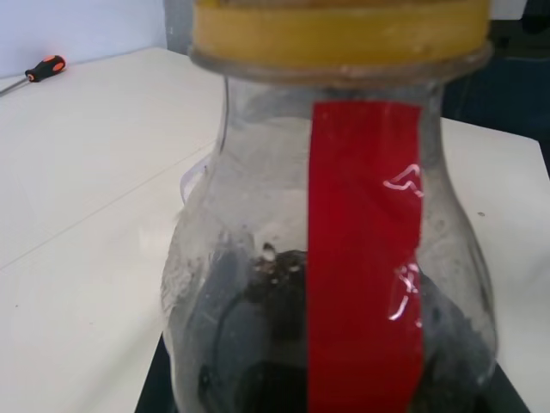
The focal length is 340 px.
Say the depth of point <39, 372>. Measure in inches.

around 7.5 inches

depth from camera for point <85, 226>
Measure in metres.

around 0.290 metres

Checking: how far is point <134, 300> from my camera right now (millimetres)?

around 234 millimetres

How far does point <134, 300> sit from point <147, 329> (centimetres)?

around 2.7 centimetres

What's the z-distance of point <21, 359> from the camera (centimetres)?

around 19.5 centimetres

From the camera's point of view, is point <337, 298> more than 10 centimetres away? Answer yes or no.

no

